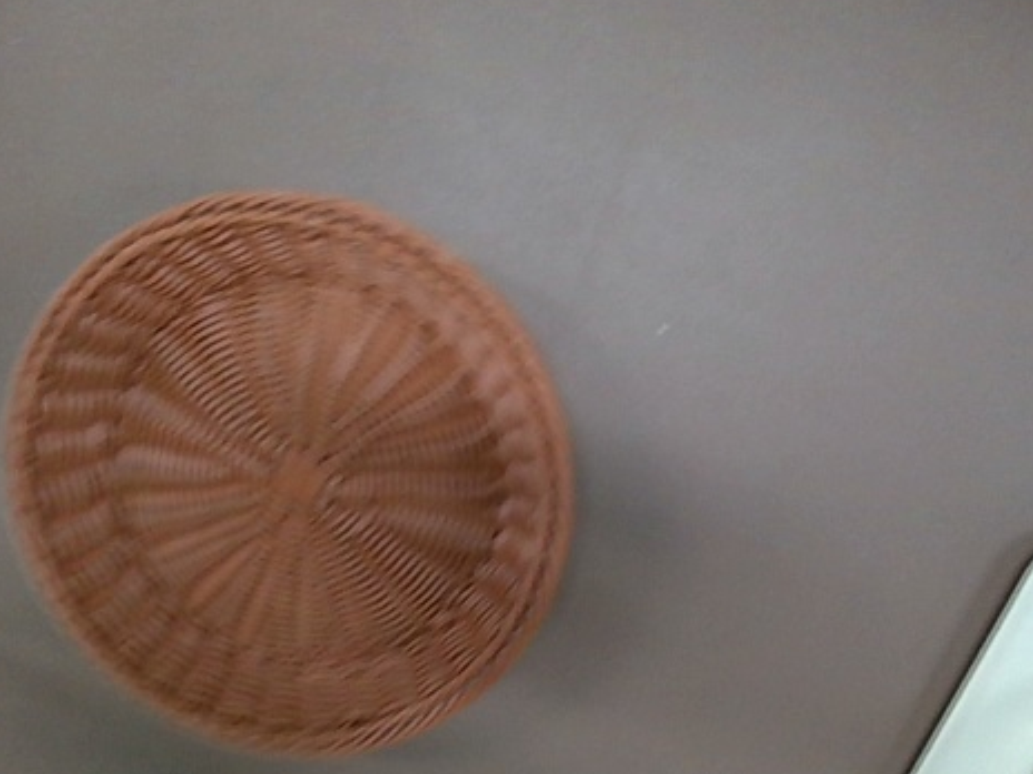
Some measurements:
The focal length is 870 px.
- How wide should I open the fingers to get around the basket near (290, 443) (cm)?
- 28.9cm
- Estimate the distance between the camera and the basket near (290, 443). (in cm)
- 47.3cm
